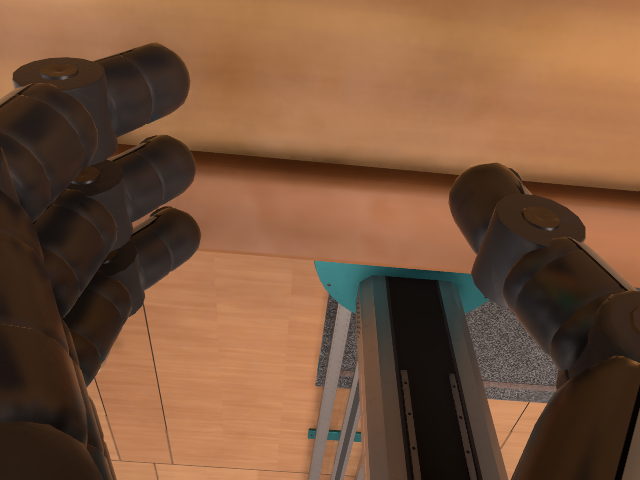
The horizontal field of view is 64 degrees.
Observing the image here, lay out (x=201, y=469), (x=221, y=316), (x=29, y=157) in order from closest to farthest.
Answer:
1. (x=29, y=157)
2. (x=221, y=316)
3. (x=201, y=469)

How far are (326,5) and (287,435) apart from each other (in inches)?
80.50

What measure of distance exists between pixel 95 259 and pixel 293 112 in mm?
86

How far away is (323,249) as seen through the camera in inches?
7.49

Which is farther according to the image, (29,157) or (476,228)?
(476,228)

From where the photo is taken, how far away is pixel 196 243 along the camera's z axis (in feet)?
0.472

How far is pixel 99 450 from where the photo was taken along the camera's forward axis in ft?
0.232

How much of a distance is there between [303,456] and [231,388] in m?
0.532

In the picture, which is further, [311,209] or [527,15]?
[311,209]

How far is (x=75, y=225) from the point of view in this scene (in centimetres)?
10.0

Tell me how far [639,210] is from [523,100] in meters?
0.059

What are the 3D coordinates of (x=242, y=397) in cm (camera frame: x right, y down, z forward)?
(-28.0, 56.9, 184.8)

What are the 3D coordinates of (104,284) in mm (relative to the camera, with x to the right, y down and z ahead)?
(-50, 10, 119)

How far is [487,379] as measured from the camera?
172.7 centimetres

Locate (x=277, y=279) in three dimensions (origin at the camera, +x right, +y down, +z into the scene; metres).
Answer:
(-0.122, 0.113, 1.466)

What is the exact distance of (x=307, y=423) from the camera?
1949mm

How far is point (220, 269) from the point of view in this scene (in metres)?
1.446

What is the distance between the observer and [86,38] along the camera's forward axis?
153mm

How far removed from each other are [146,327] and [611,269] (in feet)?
5.414

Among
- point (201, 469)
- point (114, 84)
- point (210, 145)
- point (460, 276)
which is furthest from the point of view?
point (201, 469)

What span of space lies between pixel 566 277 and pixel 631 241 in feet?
0.354

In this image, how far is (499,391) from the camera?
177.0cm

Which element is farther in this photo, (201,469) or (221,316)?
(201,469)
